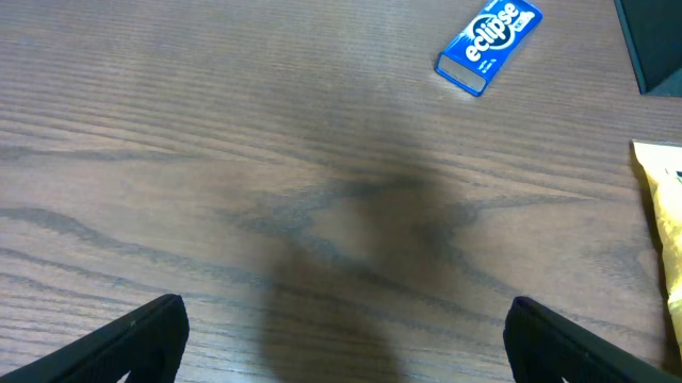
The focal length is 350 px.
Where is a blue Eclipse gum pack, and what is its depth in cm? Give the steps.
Pixel: (470, 62)
Opposite edges: (469, 26), (507, 56)
Span in the image = √((507 - 469)² + (56 - 26)²) = 48 px
Real span ≈ 3.4 cm
Distance from the camera = focal length × real span / span in the image = 350 × 3.4 / 48 = 24.8 cm
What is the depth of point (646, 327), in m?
0.186
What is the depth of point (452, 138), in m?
0.229
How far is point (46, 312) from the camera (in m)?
0.190
